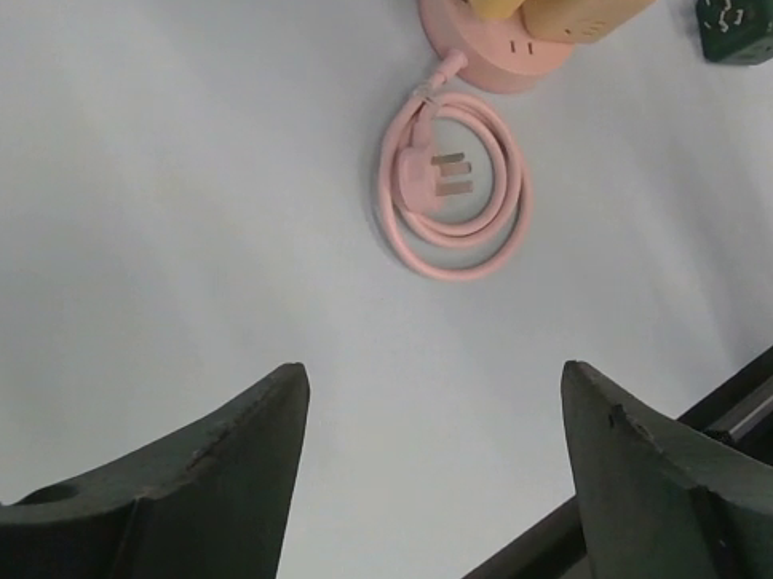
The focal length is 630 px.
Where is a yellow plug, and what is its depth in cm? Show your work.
Position in the image: (574, 10)
Opposite edges: (522, 10), (644, 8)
Span in pixels = √((644 − 522)² + (10 − 8)²) = 122 px
Actual span ≈ 6.9 cm
Depth = focal length × actual span ÷ span in pixels = 630 × 6.9 ÷ 122 = 35.6 cm
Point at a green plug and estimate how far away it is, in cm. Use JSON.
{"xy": [756, 15], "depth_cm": 44.9}
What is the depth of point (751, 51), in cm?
47.0
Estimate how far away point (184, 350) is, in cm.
30.7
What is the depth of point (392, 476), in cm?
34.7
